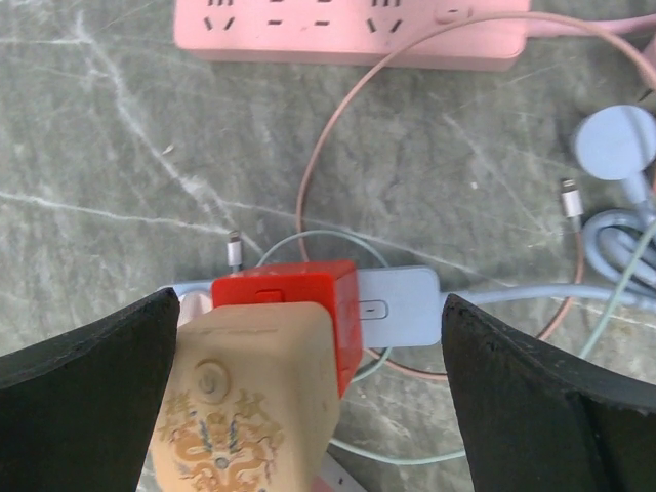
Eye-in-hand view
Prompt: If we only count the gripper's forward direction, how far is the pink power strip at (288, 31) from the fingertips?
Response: 175 mm.

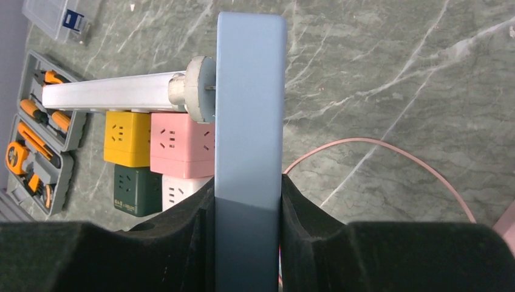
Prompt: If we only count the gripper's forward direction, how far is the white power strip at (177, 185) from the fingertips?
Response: 37 mm.

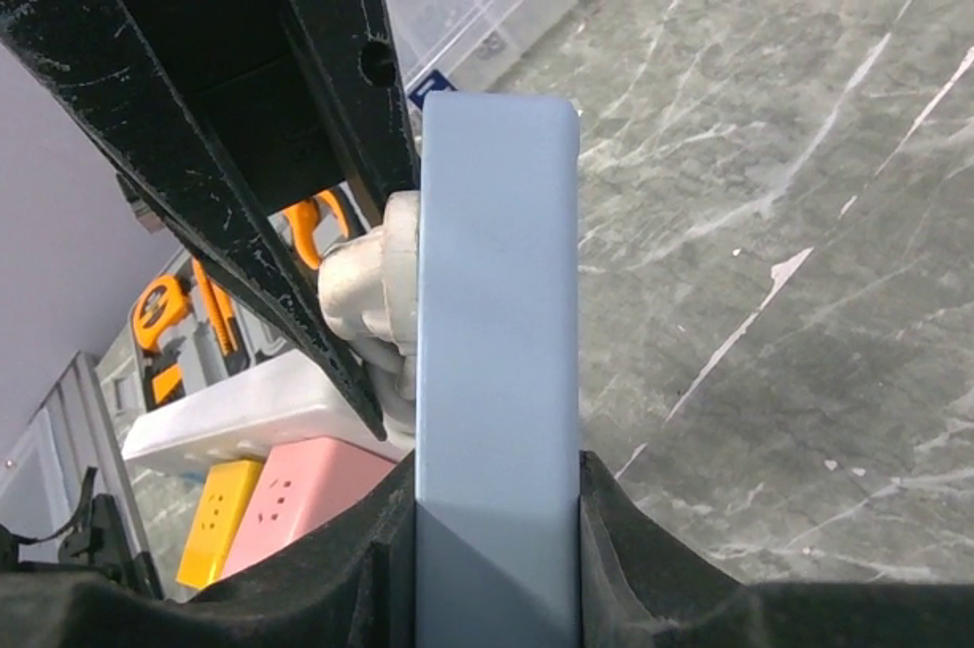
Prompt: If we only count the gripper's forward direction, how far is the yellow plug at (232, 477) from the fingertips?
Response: 90 mm.

